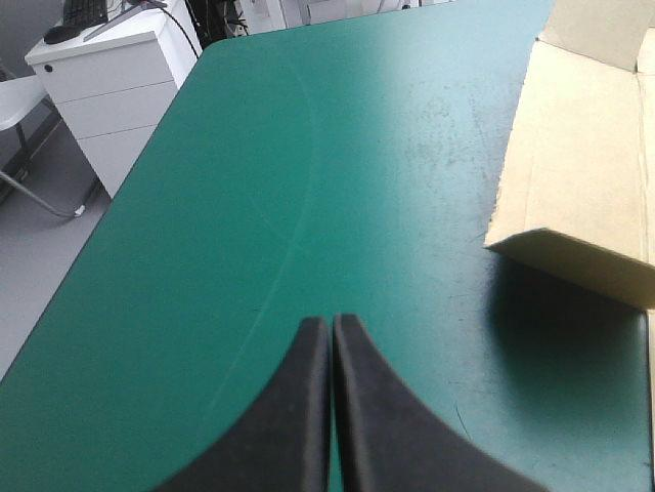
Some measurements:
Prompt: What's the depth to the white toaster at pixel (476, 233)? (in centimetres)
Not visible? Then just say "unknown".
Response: unknown

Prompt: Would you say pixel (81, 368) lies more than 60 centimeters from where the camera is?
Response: No

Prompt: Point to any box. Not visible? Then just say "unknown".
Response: (578, 255)

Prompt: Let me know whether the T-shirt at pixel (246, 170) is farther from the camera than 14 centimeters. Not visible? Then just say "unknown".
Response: unknown

